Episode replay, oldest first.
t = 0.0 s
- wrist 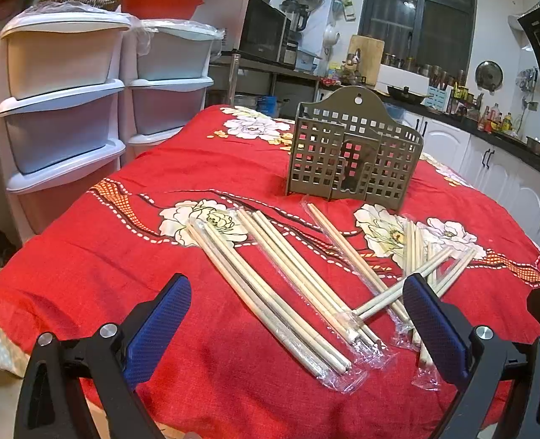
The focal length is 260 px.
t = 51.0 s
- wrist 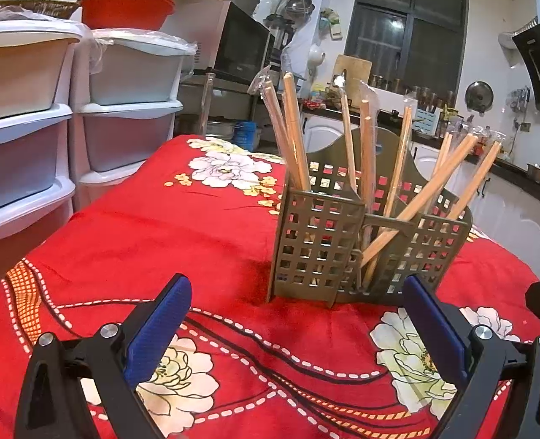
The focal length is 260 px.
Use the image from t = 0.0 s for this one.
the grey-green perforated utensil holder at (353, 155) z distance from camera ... 0.32 m
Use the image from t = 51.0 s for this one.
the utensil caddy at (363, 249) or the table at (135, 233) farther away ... the table
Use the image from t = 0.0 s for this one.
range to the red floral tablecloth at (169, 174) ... 0.36 m
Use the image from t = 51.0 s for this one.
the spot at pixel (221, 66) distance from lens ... 0.74 m
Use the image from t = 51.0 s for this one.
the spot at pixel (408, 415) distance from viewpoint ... 0.12 m
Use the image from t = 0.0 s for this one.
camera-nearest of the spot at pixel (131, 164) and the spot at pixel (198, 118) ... the spot at pixel (131, 164)
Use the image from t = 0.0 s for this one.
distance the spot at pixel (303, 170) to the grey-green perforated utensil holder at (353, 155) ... 0.07 m
